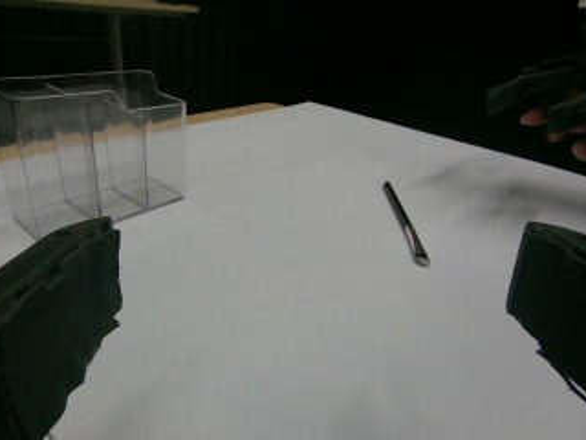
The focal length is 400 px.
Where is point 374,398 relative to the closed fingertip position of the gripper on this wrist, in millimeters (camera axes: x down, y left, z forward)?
(81, -35, 84)

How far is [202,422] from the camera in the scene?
0.571ft

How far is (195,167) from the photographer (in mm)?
425

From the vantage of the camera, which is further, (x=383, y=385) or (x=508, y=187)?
(x=508, y=187)

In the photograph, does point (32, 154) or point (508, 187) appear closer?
point (32, 154)

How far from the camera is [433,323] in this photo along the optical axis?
25.2 cm

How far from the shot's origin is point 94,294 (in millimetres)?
76

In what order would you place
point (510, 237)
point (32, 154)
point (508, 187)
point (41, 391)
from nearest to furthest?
1. point (41, 391)
2. point (32, 154)
3. point (510, 237)
4. point (508, 187)

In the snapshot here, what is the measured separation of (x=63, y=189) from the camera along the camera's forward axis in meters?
0.266

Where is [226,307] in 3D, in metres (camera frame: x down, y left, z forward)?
(0.053, 0.041, 0.241)

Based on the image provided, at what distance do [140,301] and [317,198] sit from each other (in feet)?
0.683

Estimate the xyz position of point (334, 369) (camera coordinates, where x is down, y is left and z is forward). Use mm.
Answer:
(79, -22, 211)

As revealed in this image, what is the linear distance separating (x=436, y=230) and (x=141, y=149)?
26.3 centimetres

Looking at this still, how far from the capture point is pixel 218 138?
52.0 cm

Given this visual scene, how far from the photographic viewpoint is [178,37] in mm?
2327

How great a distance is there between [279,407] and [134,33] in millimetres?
2388

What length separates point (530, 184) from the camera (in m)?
0.506

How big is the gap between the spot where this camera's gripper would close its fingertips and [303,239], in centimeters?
20.9

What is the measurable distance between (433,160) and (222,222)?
0.336m

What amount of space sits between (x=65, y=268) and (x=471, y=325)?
0.821ft

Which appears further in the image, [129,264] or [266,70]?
[266,70]

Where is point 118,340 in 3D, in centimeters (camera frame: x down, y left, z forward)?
(6.4, 9.3, 20.7)

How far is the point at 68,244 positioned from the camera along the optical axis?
7.2 cm

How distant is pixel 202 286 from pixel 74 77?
193 millimetres

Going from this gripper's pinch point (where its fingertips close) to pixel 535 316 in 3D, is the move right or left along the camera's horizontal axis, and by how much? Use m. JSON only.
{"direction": "right", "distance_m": 0.047}

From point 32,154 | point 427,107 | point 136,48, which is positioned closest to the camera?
point 32,154

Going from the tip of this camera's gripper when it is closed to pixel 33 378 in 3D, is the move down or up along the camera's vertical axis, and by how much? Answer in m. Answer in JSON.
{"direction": "down", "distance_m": 0.016}
